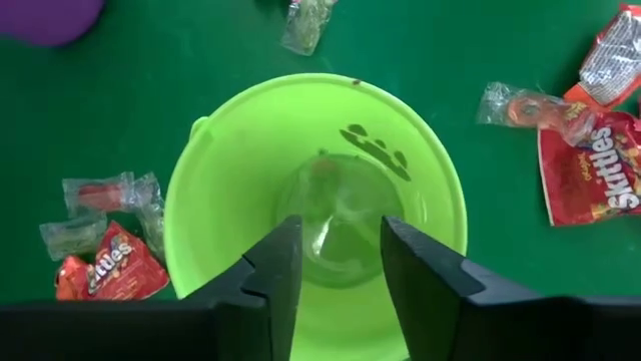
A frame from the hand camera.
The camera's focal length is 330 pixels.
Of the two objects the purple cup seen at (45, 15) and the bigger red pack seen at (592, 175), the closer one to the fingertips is the bigger red pack.
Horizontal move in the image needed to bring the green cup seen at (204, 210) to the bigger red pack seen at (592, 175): right.
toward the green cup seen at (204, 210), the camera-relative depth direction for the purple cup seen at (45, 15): closer
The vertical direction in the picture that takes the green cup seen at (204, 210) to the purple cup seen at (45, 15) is up.
